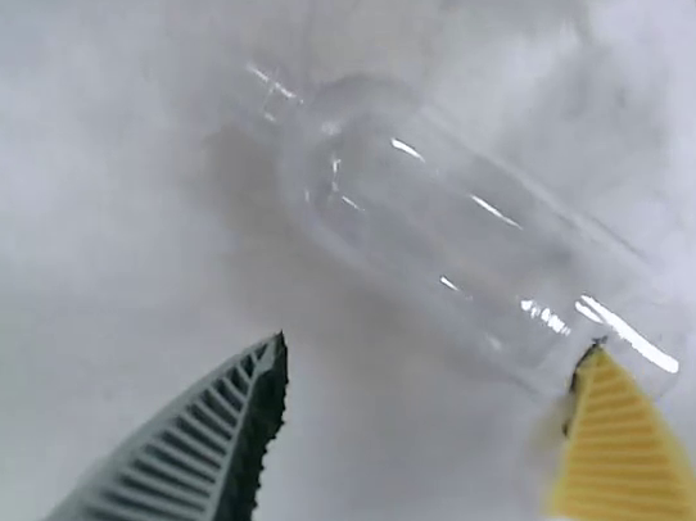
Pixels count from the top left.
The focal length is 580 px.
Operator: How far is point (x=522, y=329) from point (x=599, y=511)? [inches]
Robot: 3.5
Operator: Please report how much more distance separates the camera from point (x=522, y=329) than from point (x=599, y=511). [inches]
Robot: 3.4
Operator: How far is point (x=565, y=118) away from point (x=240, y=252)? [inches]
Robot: 3.8
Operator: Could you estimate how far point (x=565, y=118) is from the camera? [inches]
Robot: 6.4
